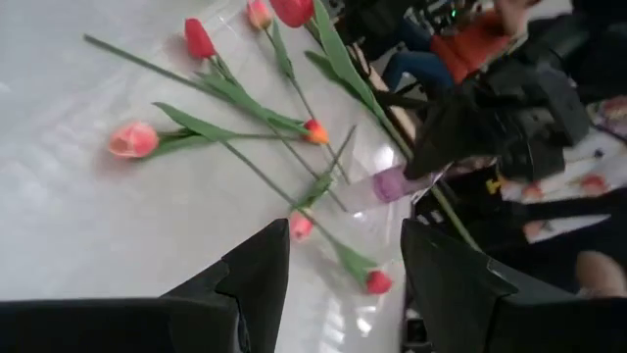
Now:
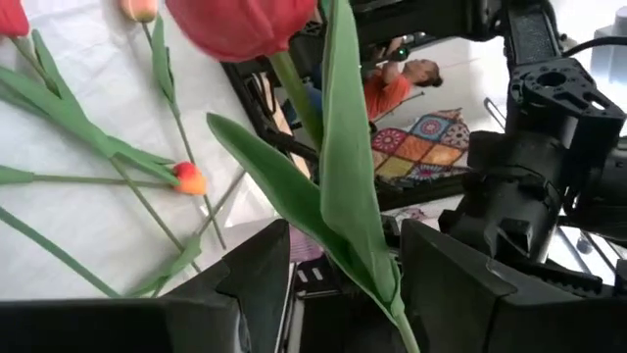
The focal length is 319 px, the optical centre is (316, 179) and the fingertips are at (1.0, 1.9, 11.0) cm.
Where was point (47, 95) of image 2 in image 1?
[229, 86]
